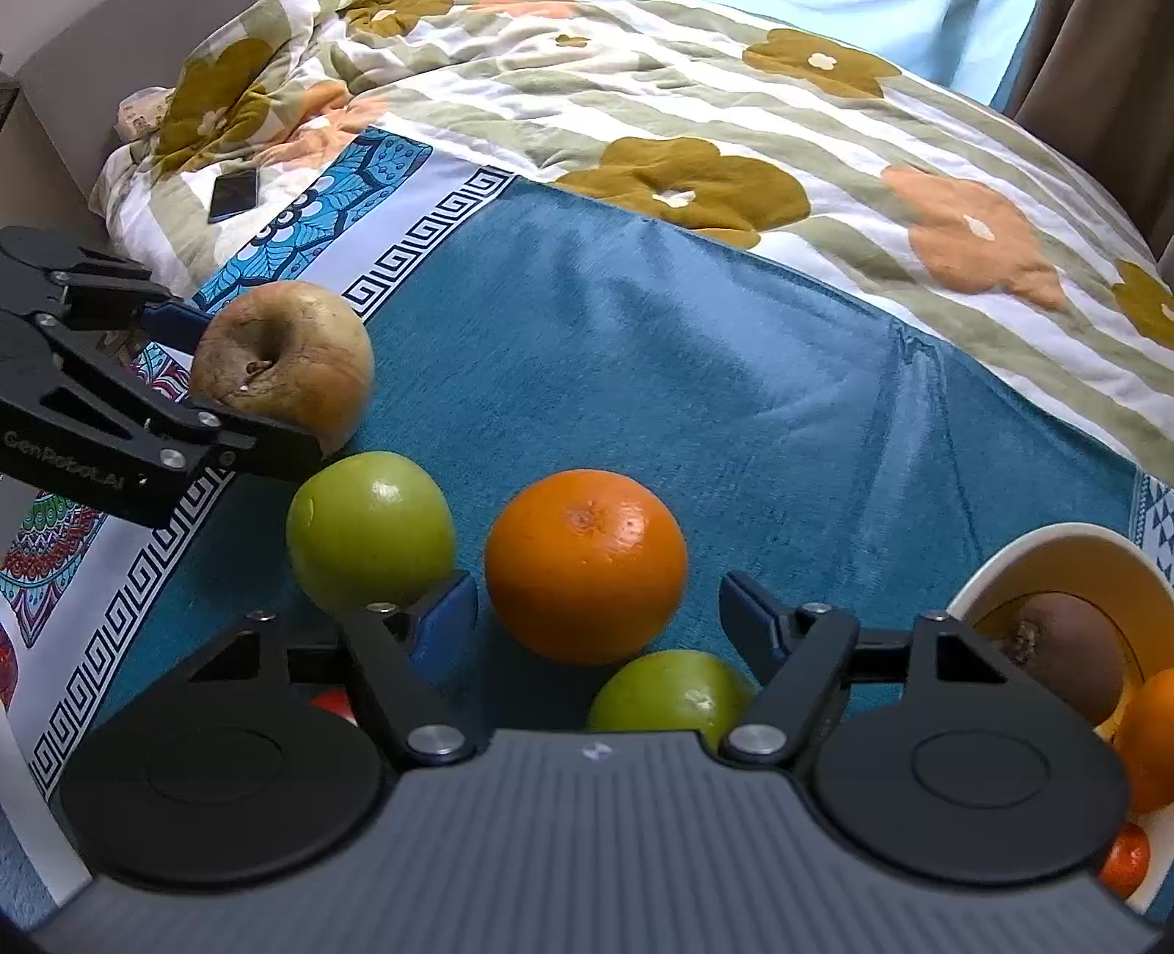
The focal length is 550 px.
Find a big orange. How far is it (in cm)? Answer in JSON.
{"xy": [585, 555], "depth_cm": 14.0}
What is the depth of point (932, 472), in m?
0.196
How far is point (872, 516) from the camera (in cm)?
19.0
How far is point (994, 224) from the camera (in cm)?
55.1
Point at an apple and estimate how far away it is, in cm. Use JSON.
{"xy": [287, 352], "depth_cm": 16.2}
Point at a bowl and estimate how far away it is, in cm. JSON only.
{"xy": [1054, 564], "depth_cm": 14.7}
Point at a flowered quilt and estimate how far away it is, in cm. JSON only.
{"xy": [784, 144], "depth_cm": 60.7}
